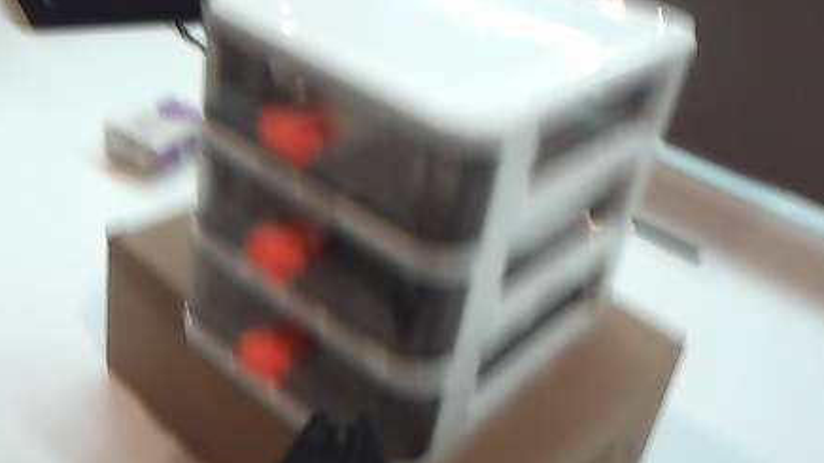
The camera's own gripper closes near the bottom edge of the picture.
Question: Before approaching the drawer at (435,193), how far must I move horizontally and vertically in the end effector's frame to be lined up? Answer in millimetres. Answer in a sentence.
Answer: It's 9 millimetres to the right and 75 millimetres down in the gripper's frame.

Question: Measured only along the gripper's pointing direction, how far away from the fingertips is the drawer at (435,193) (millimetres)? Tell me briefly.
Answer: The drawer at (435,193): 147 millimetres.

